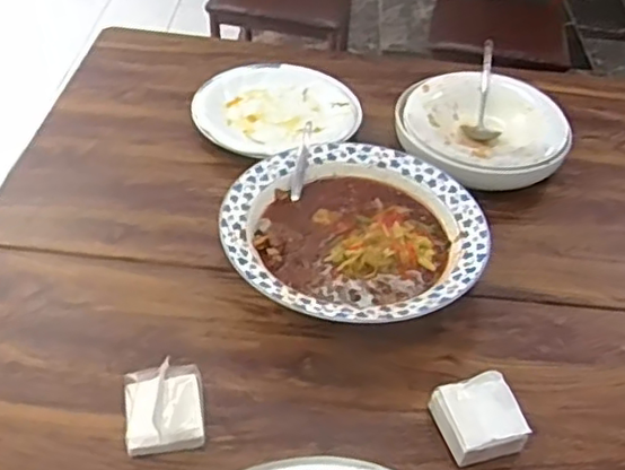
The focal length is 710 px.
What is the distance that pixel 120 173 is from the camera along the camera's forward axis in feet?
3.96

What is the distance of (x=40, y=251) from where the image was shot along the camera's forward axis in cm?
105.9

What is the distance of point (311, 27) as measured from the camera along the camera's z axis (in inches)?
93.59

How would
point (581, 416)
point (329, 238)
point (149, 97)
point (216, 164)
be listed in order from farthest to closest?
point (149, 97)
point (216, 164)
point (329, 238)
point (581, 416)

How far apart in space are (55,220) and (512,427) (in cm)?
73.0

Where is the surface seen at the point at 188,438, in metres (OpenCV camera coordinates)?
(-0.142, 0.234, 0.818)

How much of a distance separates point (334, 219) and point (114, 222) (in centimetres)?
34.1

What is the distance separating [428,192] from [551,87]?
0.46 meters

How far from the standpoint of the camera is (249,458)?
0.82 meters

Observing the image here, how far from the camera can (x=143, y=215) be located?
112.9cm

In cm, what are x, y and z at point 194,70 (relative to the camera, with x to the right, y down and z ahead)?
(-23.8, -33.1, 146.1)

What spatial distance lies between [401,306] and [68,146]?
67.1cm

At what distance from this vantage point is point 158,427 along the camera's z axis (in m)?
0.81

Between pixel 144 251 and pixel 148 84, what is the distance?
451mm

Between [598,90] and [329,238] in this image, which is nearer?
[329,238]

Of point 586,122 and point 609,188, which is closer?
point 609,188

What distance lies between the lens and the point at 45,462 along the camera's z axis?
0.82 metres

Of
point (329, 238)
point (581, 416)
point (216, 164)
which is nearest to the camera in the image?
point (581, 416)

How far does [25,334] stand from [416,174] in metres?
0.62

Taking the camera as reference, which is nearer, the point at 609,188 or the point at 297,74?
the point at 609,188

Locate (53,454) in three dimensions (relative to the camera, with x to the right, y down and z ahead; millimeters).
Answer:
(-299, 253, 826)

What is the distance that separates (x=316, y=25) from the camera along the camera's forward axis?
2387mm

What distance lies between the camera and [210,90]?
52.66 inches
